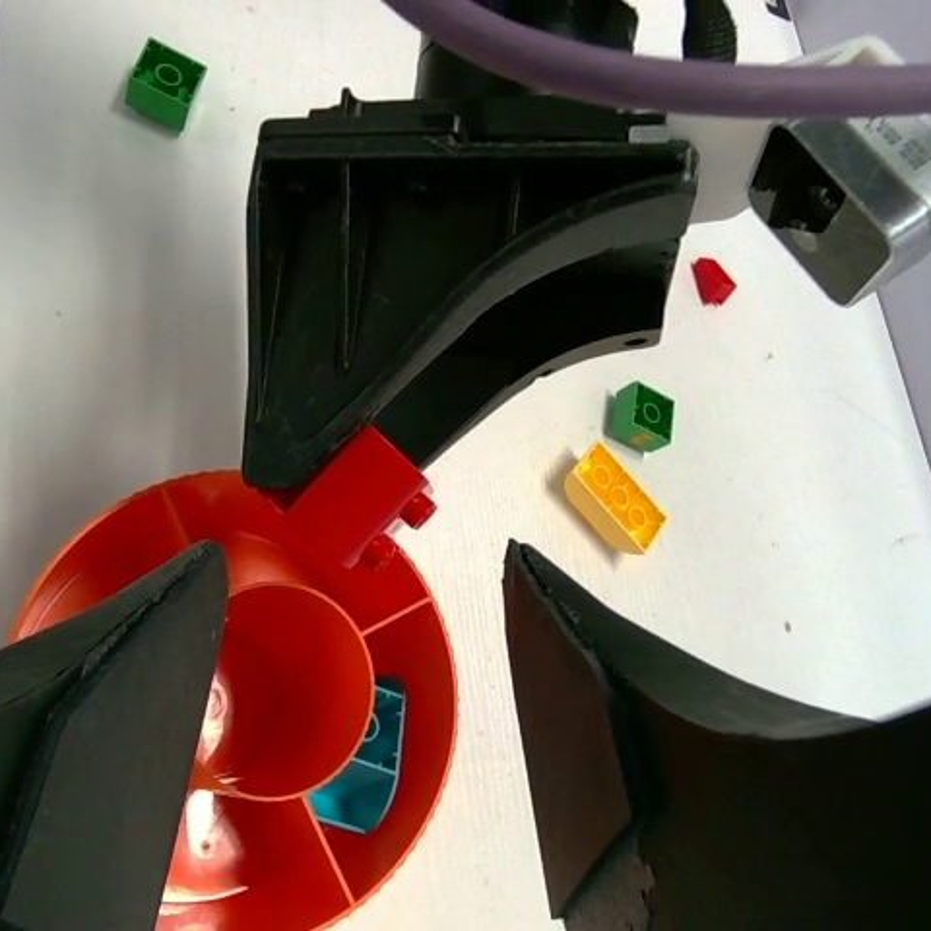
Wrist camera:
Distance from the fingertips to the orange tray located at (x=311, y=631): 4 inches.
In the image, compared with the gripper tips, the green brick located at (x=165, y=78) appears higher.
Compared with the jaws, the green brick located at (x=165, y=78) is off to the left.
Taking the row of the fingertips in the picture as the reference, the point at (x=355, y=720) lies below it.
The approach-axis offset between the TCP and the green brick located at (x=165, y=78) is 13 inches.
